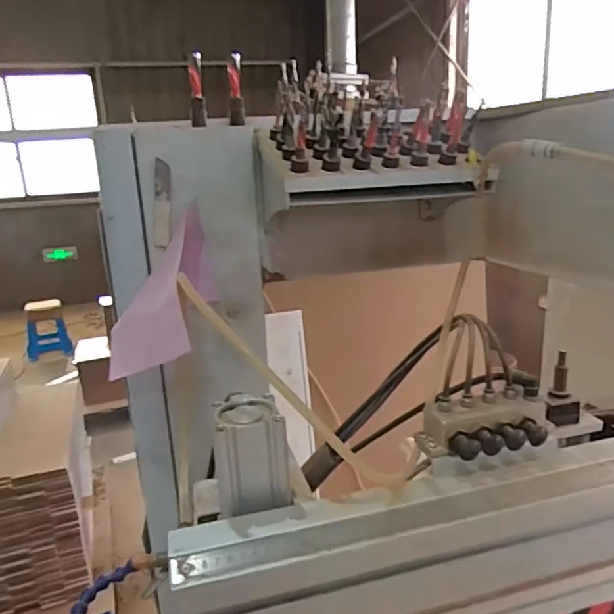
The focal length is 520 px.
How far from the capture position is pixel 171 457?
0.702 m

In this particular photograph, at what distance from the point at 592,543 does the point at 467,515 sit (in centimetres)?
15.8

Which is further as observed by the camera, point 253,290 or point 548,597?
point 253,290

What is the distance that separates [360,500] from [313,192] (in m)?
0.308

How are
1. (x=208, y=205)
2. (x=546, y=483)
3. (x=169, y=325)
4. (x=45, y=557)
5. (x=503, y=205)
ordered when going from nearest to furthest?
(x=546, y=483) < (x=169, y=325) < (x=208, y=205) < (x=503, y=205) < (x=45, y=557)

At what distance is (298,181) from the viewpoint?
54.7 cm

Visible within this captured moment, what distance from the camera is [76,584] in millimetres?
1717

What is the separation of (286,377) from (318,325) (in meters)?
0.220

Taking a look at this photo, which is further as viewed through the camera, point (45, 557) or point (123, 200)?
point (45, 557)

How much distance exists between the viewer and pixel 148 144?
1.991 ft

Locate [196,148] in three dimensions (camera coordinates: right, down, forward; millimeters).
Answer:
(-131, -186, 619)

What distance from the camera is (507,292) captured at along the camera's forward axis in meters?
2.711

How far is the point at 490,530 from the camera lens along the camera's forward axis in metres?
0.476

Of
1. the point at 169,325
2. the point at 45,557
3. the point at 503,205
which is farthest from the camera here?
the point at 45,557

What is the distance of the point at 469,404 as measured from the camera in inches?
20.74

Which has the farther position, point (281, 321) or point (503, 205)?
point (281, 321)

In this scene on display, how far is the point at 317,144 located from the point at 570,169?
29.6cm

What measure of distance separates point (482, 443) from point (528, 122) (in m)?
0.404

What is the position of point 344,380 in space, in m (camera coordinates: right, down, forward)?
(0.131, 0.256, 1.814)

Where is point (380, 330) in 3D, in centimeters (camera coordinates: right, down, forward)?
(24.9, 7.9, 178.0)

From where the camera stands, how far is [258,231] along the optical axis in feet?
2.221

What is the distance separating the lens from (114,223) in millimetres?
623

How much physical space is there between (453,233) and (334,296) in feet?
3.297
